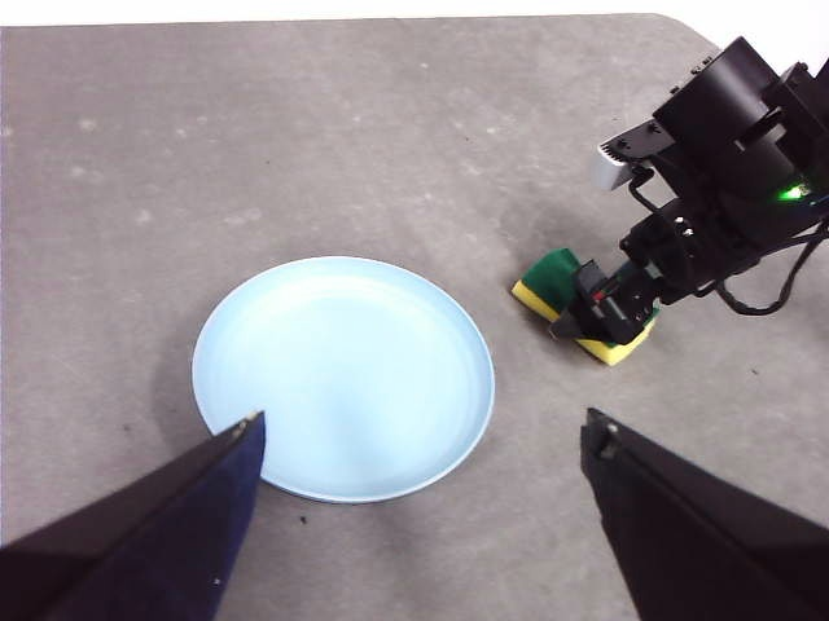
Distance of the plate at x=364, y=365 from the gripper fingertips?
about 291 millimeters
